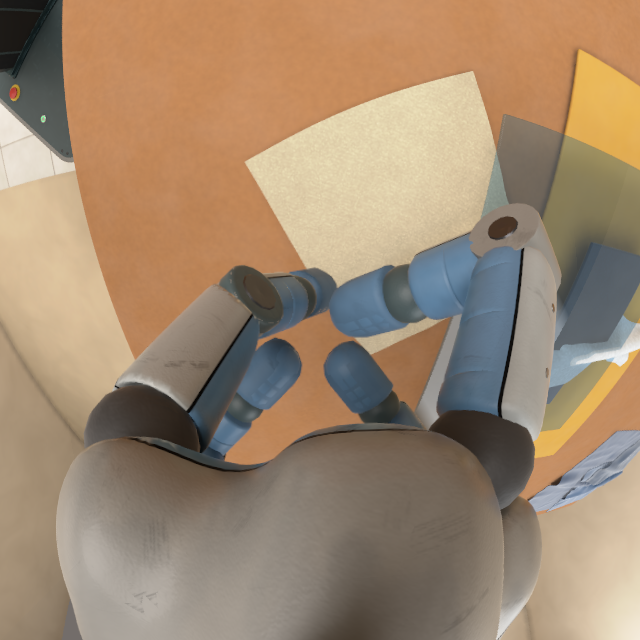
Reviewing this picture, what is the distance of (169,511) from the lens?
0.035 metres

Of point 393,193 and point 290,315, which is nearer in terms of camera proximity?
point 290,315

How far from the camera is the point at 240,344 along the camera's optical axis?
0.250 feet

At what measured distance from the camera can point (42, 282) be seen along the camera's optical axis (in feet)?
3.686

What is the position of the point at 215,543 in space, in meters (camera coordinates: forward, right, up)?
(0.032, -0.012, -0.027)

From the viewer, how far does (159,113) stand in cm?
18.9

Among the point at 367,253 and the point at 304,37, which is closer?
the point at 304,37

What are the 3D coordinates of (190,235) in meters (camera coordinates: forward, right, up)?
(0.254, -0.108, 0.070)

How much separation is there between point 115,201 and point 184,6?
167mm

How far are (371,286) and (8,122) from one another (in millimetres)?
1492

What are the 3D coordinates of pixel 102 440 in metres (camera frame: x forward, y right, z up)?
(0.041, -0.034, -0.019)

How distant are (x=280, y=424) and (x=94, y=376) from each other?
63.80 inches

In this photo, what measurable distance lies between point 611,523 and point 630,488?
237 millimetres

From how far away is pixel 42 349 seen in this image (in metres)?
1.396

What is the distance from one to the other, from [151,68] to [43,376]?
2.200 metres

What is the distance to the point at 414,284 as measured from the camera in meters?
0.090

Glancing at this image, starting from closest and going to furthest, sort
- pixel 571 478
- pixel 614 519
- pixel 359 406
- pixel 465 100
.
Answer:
1. pixel 359 406
2. pixel 465 100
3. pixel 571 478
4. pixel 614 519

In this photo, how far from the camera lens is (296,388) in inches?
14.59

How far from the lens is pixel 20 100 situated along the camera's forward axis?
470 mm

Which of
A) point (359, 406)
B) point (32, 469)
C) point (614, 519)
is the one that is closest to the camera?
point (359, 406)

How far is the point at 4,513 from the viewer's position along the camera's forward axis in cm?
107.5

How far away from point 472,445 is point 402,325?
0.201 feet

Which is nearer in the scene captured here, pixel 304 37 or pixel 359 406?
pixel 359 406
